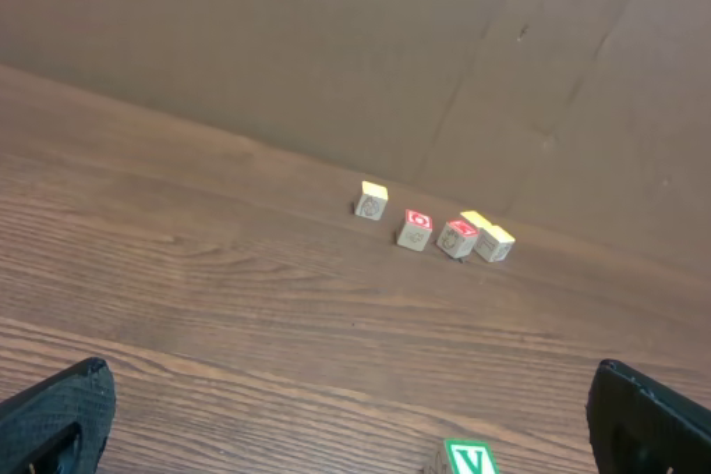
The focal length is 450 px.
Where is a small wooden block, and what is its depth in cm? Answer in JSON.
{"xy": [459, 236], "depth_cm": 49.5}
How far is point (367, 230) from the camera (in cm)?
49.7
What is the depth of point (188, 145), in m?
0.531
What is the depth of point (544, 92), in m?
0.579
